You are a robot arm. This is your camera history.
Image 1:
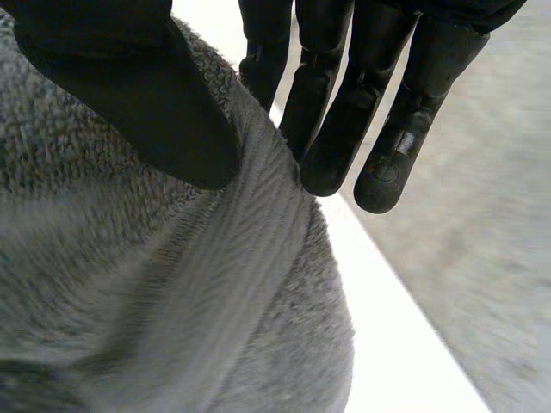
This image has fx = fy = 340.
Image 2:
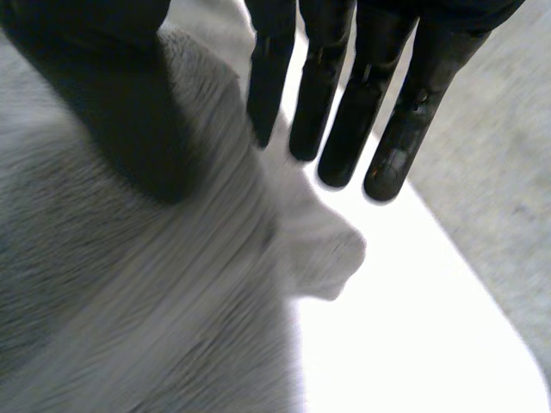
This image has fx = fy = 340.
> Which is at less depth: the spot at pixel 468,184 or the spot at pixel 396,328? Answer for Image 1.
The spot at pixel 396,328.
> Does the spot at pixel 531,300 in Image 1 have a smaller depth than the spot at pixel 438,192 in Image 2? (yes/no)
Yes.
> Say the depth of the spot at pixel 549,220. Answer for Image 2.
0.467m.
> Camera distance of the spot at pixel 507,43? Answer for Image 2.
0.443m.
